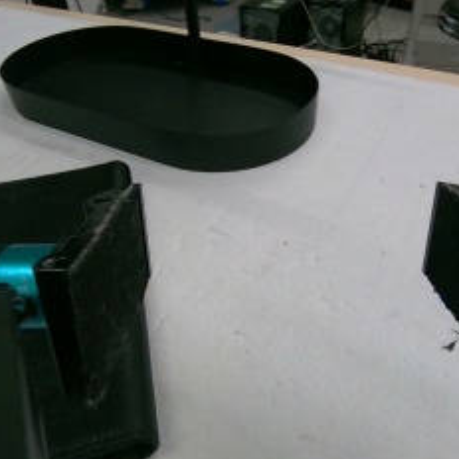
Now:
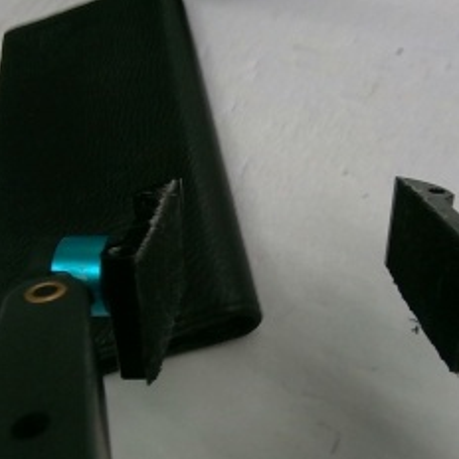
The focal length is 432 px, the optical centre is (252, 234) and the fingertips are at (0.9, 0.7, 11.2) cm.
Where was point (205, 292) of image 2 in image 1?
[118, 422]
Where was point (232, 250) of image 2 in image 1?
[143, 389]
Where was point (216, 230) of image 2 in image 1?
[132, 373]
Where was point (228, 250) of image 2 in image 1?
[139, 389]
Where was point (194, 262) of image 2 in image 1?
[112, 397]
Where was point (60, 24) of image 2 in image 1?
[30, 187]
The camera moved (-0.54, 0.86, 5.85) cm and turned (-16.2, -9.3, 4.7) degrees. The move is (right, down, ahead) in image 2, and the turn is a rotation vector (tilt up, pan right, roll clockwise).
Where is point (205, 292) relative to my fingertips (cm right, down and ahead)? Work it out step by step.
In image 1: (118, 422)
Lens distortion: small
With the camera's turn undone = (118, 422) rotated by (16.2, 9.3, -4.7) degrees = (209, 292)
Parallax in x = 209 - 205 = 4 px, too small to triangulate
Depth by eye ≈ 12.3 cm
Right of the camera = (x - centre x) · depth / focal length = (205 - 252) · 12.3 / 432 = -1.3 cm
Down from the camera = (y - centre y) · depth / focal length = (292 - 234) · 12.3 / 432 = 1.7 cm
From the fingertips = (right, down, depth) - fingertips = (-1.3, 1.7, 12.3) - (0.9, 0.7, 11.2) = (-2.2, 1.0, 1.1) cm
Would the fingertips close on that exact spot? maybe
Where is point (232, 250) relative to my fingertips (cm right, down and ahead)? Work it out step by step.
In image 1: (143, 389)
Lens distortion: small, but there's too little parallax to triangulate reliably
Depth by eye ≈ 13.1 cm
Right of the camera = (x - centre x) · depth / focal length = (232 - 252) · 13.1 / 432 = -0.6 cm
Down from the camera = (y - centre y) · depth / focal length = (250 - 234) · 13.1 / 432 = 0.5 cm
From the fingertips = (right, down, depth) - fingertips = (-0.6, 0.5, 13.1) - (0.9, 0.7, 11.2) = (-1.5, -0.2, 1.9) cm
Would the fingertips close on that exact spot? no
